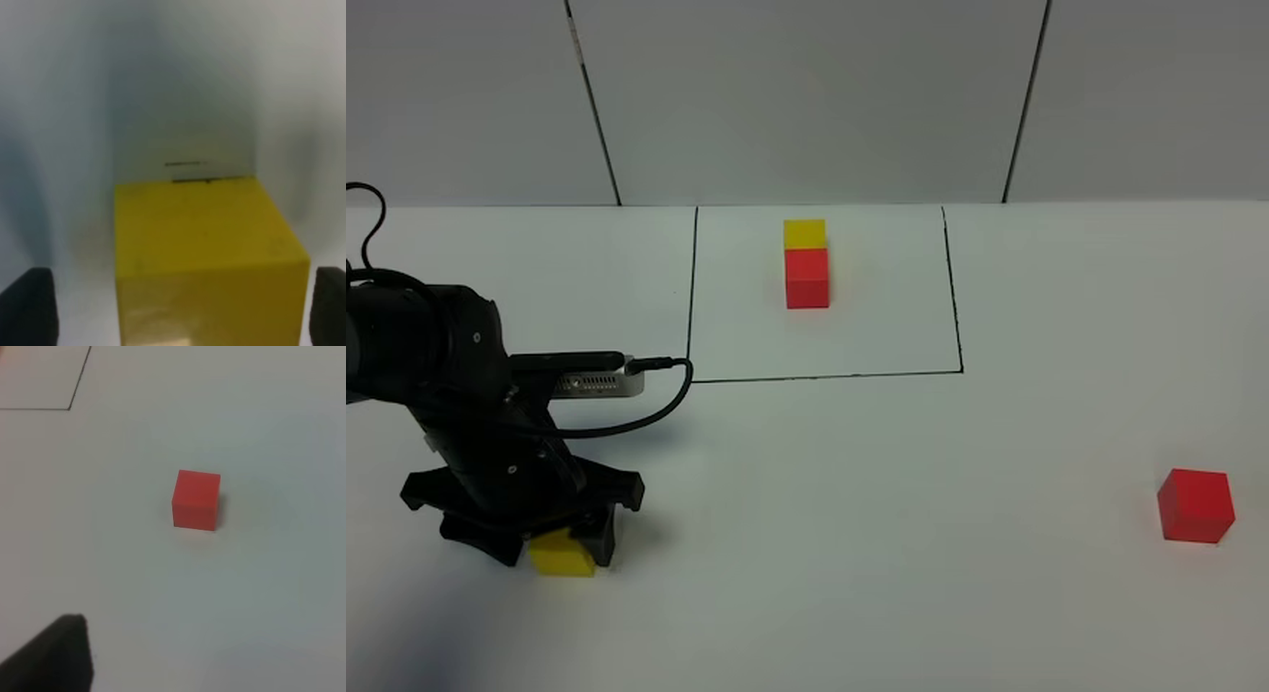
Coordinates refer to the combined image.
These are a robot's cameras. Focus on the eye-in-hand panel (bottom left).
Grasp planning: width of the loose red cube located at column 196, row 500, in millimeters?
Just about 40 mm.
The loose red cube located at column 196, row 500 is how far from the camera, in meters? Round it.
The depth is 0.38 m.
